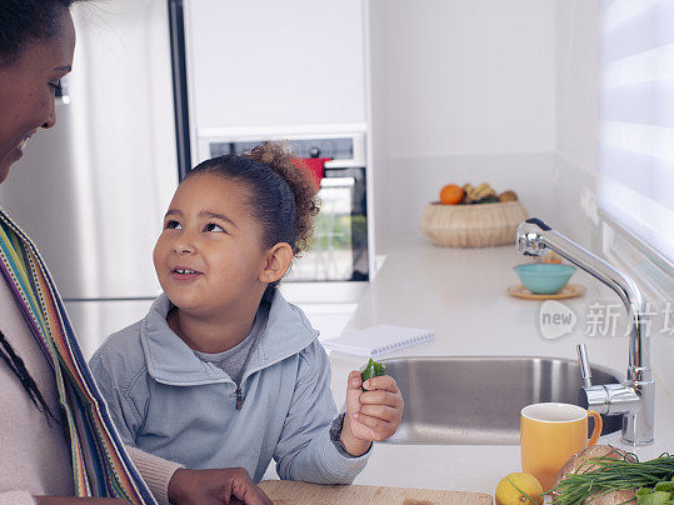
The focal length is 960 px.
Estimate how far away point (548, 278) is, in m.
2.459
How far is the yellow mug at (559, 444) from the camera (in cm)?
122.4
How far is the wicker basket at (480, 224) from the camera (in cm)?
335.9
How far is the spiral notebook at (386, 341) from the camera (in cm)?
202.7
